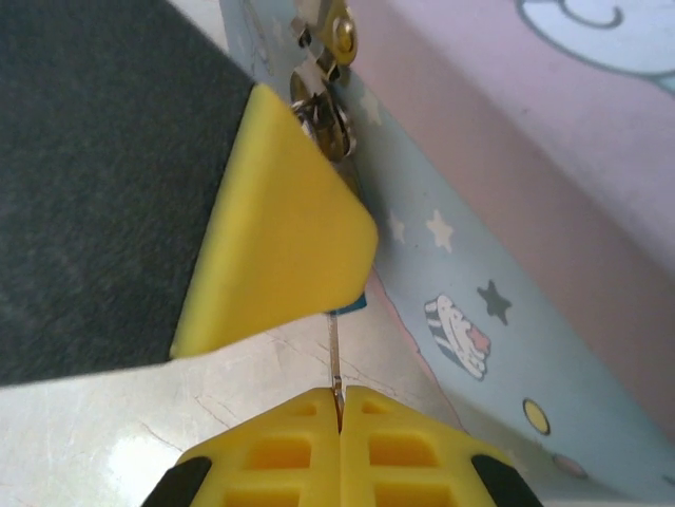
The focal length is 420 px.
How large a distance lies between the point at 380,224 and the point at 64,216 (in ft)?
0.20

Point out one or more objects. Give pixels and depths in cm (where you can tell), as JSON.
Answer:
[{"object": "key", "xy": [334, 354]}, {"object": "padlock", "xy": [326, 118], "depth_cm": 8.4}]

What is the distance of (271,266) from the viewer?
2.20 inches

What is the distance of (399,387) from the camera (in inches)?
5.40

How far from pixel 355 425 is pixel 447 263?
0.03 metres

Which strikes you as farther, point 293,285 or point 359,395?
point 359,395

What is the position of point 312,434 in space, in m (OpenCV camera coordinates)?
(-0.003, 0.031, 0.071)

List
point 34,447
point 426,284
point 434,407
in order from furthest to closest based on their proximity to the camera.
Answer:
point 34,447 → point 434,407 → point 426,284

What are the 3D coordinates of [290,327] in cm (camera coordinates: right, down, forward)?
(-1.5, 2.7, 15.3)

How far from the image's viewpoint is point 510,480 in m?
0.06

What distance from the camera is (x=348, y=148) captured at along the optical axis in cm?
8.3

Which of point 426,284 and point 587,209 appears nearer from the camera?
point 587,209

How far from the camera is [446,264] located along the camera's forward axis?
0.238ft

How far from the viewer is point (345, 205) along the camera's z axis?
67 mm

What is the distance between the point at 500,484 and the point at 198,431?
118 millimetres

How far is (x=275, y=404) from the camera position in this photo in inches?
5.67

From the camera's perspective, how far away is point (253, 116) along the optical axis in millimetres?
47

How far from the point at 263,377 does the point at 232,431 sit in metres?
0.08
